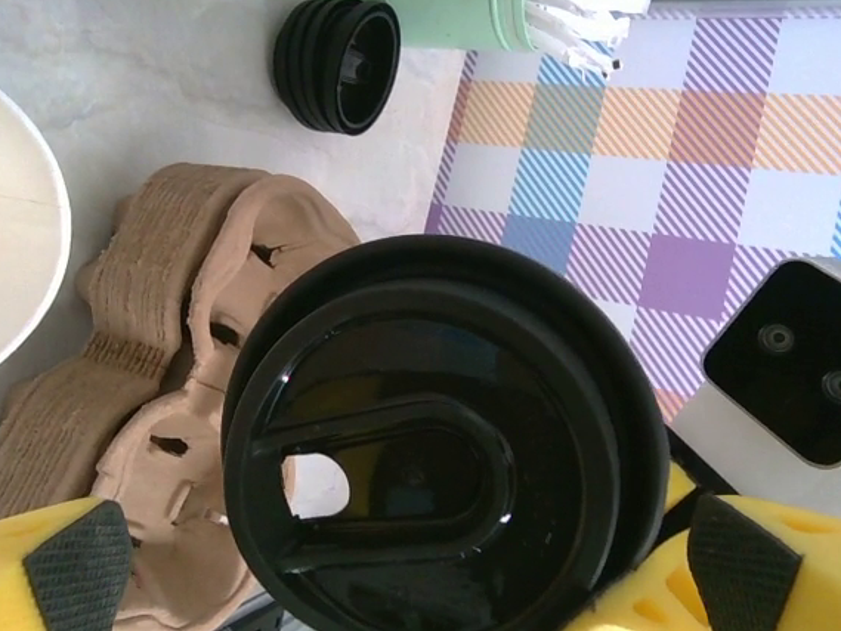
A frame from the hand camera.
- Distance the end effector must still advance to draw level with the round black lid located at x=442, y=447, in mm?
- 15 millimetres
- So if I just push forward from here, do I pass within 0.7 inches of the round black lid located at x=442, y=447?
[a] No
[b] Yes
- [b]
